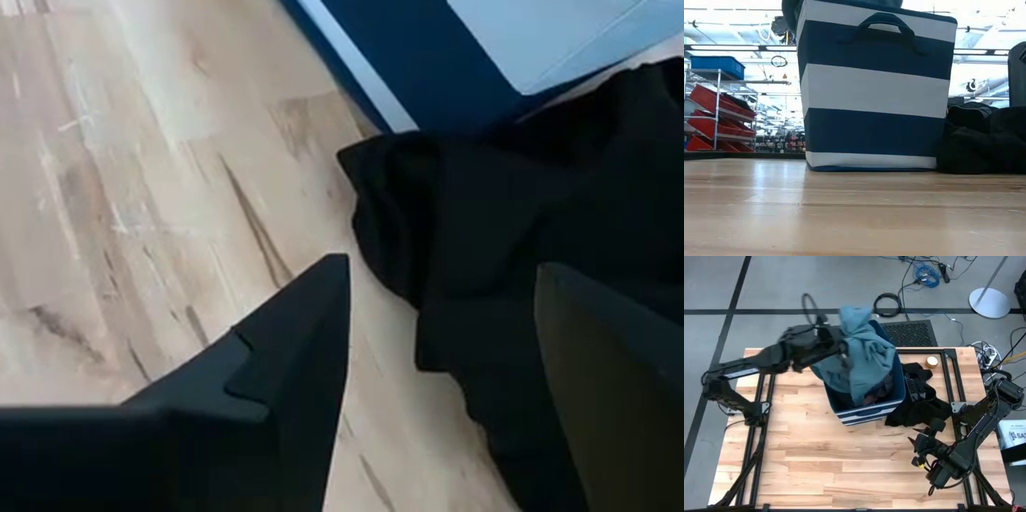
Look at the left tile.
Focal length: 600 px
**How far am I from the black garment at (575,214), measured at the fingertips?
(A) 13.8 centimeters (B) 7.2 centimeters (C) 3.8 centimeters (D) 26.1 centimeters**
(A) 13.8 centimeters

